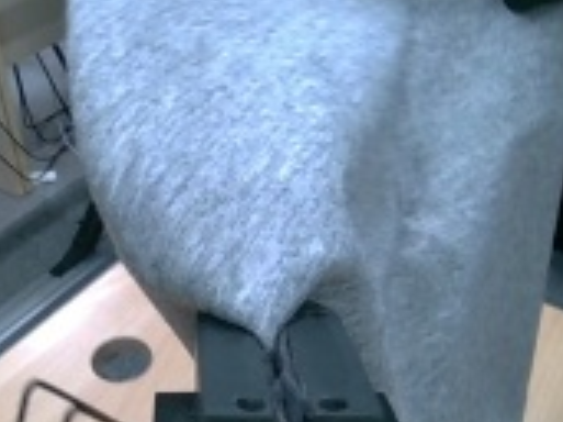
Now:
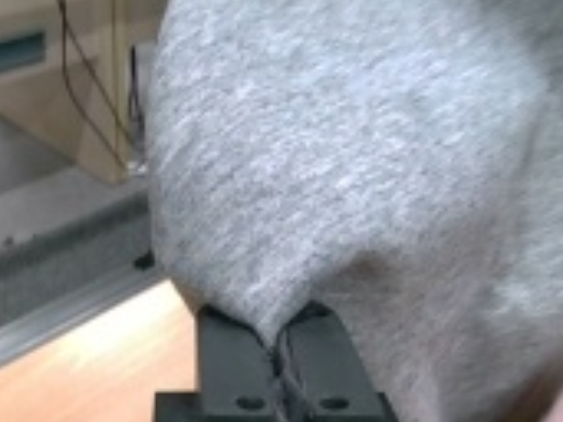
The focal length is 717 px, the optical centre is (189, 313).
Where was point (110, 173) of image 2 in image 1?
[15, 186]
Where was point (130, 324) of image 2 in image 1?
[9, 373]
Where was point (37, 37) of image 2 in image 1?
out of view
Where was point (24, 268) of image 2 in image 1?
out of view
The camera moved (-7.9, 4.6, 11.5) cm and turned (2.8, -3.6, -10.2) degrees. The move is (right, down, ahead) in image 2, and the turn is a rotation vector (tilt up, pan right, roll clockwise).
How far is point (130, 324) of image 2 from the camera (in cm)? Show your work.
Same point in image 1: (9, 373)
Lens distortion: small
Corrected for the turn = (9, 373) rotated by (-2.8, 3.6, 10.2) degrees = (45, 379)
Parallax in x = 45 - 130 = -85 px
Pixels from centre = 45 - 189 = -144 px
Depth = (focal length × move right - pixels from centre × move ahead) / parallax = (717 × (-7.9) - (-144) × 11.5) / (-85) = (-5664.3 - (-1656)) / (-85) = -4008.3 / (-85) = 47.2 cm
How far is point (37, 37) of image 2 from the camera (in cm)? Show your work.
Same point in image 1: out of view, so can't triangulate
Depth ≈ 141.1 cm
